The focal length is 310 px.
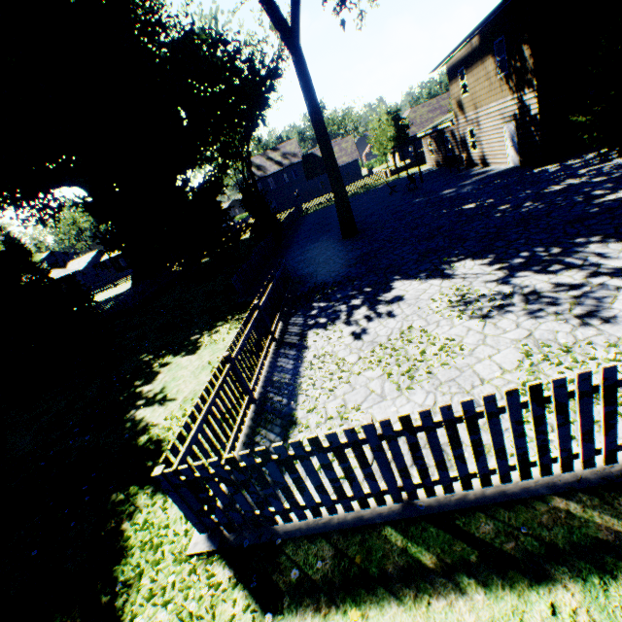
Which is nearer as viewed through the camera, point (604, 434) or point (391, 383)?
point (604, 434)

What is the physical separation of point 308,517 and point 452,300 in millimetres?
5400

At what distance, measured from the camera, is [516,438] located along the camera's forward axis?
301cm

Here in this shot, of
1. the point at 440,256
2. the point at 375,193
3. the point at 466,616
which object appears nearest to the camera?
the point at 466,616

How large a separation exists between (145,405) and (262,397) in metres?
3.89

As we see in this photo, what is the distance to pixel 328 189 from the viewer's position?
193 feet

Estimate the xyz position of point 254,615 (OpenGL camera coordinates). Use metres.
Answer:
(-0.57, -3.07, -3.13)

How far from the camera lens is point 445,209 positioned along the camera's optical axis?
48.0 feet

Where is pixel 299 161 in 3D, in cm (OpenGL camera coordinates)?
(-205, 2731, -5694)

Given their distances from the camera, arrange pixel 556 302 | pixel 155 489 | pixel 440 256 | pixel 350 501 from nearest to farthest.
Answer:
pixel 350 501 → pixel 155 489 → pixel 556 302 → pixel 440 256

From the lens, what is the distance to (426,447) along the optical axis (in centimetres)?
407

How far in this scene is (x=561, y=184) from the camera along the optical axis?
37.8 feet

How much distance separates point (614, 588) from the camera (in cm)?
241

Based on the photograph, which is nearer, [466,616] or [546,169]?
[466,616]

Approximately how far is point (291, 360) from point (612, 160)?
563 inches

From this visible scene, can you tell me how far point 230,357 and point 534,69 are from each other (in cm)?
1776

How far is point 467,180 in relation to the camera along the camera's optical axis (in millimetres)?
18828

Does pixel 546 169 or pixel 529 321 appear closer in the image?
pixel 529 321

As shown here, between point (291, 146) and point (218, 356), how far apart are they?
60.1 metres

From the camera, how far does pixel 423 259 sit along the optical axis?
32.8 feet

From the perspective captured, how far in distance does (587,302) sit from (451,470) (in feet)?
13.4

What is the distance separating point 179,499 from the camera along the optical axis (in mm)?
3723

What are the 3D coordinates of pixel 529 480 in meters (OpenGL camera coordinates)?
(2.26, -1.76, -3.22)
